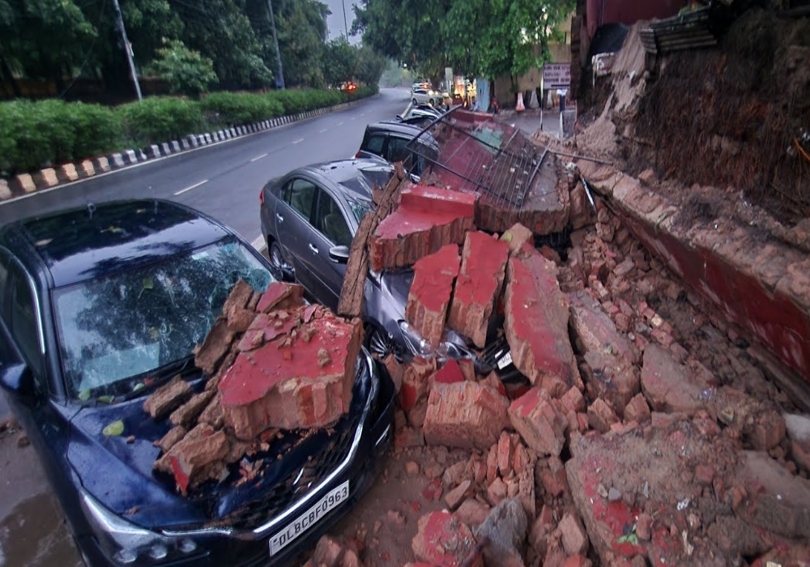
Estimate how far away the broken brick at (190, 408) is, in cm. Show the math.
Opposite edges: (173, 425), (212, 390)
Actual size ≈ 29.9 cm
Size in the image = √((212 − 173)² + (425 − 390)²) = 52 px
Focal length ≈ 470 px
Depth = focal length × actual size / size in the image = 470 × 29.9 / 52 = 270.2 cm
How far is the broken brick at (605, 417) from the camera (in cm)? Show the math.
Opposite edges: (588, 405), (609, 429)
Actual size ≈ 20.2 cm
Size in the image = √((609 − 588)² + (429 − 405)²) = 32 px
Depth = focal length × actual size / size in the image = 470 × 20.2 / 32 = 296.7 cm
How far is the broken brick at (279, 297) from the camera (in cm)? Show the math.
Opposite edges: (259, 300), (303, 291)
Actual size ≈ 31.6 cm
Size in the image = √((303 − 259)² + (300 − 291)²) = 45 px
Depth = focal length × actual size / size in the image = 470 × 31.6 / 45 = 330.0 cm
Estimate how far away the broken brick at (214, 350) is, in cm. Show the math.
Opposite edges: (227, 325), (195, 366)
Actual size ≈ 32.7 cm
Size in the image = √((227 − 195)² + (366 − 325)²) = 52 px
Depth = focal length × actual size / size in the image = 470 × 32.7 / 52 = 295.6 cm
